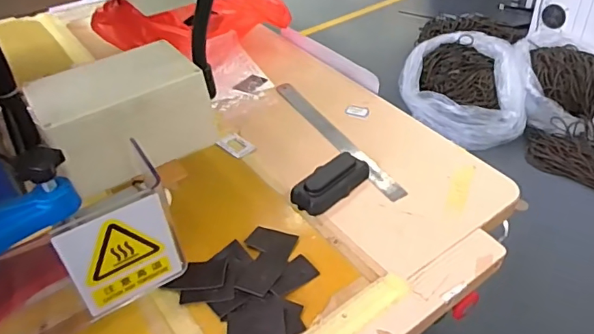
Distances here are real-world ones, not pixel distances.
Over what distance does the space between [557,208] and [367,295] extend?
4.966ft

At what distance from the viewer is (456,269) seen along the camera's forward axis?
1.698ft

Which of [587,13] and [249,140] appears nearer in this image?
[249,140]

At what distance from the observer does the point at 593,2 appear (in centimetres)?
193.8

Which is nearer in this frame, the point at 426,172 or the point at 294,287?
the point at 294,287

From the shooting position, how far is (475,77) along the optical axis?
6.519ft

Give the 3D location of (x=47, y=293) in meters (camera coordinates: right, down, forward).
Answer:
(-0.216, 0.111, 0.453)

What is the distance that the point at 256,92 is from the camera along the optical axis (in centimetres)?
81.4

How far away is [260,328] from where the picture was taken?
47.9 centimetres

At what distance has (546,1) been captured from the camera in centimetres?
207.9

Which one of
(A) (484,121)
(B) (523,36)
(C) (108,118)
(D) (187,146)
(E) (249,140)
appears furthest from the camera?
(B) (523,36)

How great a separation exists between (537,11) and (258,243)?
2.18m

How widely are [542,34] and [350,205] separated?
1.98m

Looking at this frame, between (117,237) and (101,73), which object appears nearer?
(117,237)

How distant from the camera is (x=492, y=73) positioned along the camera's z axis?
197.1 cm

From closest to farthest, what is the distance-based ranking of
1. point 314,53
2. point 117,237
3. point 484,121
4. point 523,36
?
point 117,237, point 314,53, point 484,121, point 523,36

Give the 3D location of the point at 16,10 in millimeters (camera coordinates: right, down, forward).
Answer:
(-388, -220, 715)

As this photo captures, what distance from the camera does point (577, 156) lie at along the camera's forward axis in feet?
5.65

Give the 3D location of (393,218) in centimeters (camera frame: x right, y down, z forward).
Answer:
(12.0, 6.3, 59.0)

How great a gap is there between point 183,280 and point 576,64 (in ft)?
6.37

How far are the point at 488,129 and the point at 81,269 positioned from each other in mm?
1706

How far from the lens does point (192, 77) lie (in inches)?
20.14

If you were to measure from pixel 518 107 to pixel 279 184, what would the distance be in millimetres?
1526
